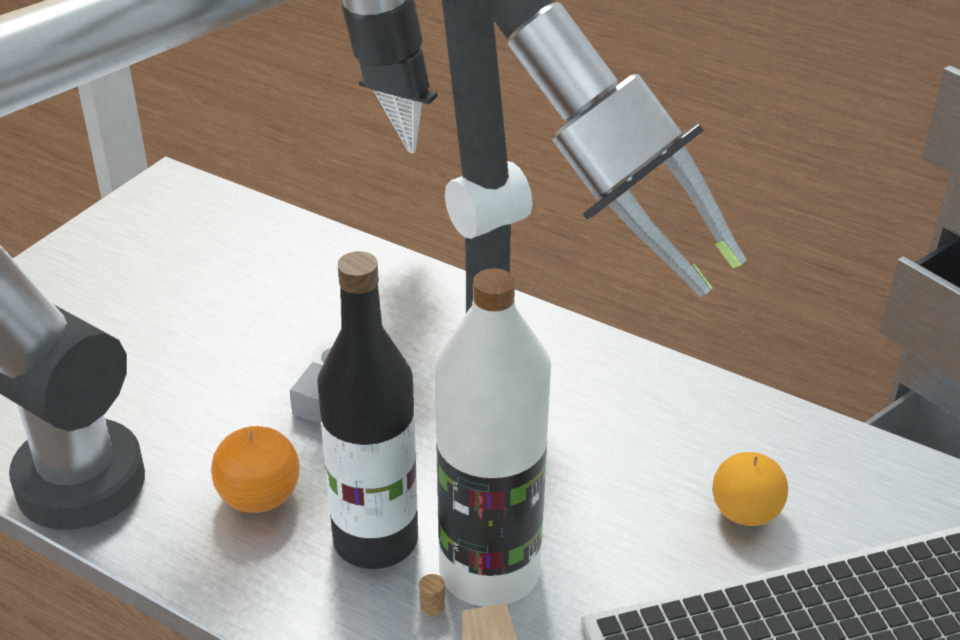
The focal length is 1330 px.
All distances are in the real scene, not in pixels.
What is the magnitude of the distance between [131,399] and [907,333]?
119.7 cm

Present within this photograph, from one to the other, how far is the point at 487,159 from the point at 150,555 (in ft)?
1.497

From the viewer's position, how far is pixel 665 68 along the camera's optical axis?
3.346 m

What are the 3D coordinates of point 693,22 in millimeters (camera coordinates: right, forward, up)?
(570, 3542, 795)

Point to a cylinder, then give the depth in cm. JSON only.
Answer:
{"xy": [432, 594], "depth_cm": 108.6}

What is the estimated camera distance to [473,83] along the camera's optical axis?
1.149 m

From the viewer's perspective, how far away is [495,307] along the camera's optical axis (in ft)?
3.099

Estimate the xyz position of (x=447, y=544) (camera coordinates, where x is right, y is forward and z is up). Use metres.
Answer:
(-0.027, 1.089, -0.184)

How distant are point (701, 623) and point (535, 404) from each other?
0.250 metres

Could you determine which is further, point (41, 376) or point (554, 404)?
point (554, 404)

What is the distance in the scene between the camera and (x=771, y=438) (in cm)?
126.9

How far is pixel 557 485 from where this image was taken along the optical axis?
4.002ft

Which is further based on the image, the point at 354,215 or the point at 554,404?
the point at 354,215

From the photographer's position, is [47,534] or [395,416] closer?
[395,416]

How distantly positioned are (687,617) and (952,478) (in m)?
0.319

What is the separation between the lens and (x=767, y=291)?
264.3cm

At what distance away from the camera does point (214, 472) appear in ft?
3.811

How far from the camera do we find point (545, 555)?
3.790ft
